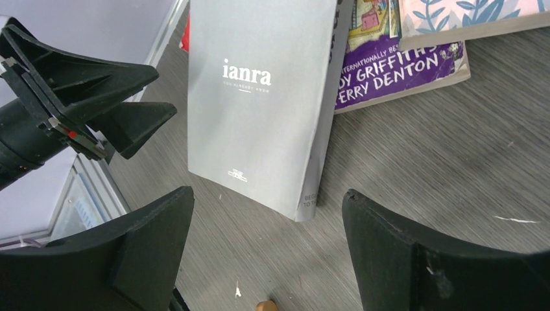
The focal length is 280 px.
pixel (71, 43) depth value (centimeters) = 40.9
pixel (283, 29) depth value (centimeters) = 22.7
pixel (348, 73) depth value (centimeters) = 24.3
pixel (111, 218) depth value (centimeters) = 51.1
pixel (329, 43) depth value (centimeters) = 21.0
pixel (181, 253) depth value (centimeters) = 13.2
